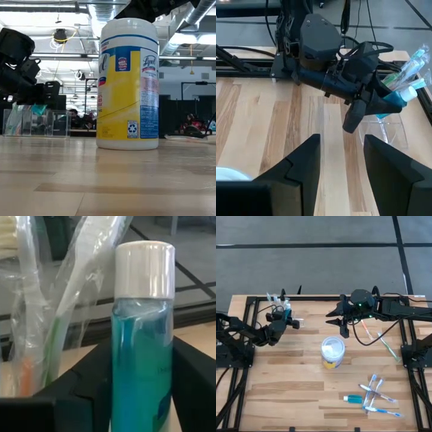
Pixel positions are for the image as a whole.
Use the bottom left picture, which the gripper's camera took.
Question: What's the camera depth reading for the white cap at [144, 271] (centimetres)?
Answer: I'd say 8.1 cm.

Question: Please check if the white cap at [144, 271]'s width goes beyond 4.2 cm.
Answer: nope

